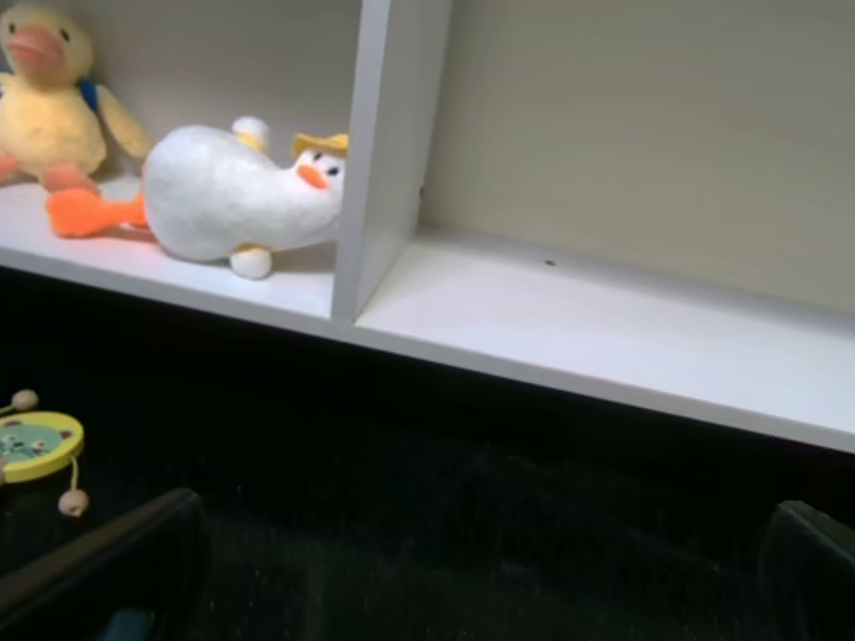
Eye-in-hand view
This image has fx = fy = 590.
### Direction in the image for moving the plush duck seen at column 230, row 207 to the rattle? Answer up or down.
down

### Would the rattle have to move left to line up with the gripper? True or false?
false

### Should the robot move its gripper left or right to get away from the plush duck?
right

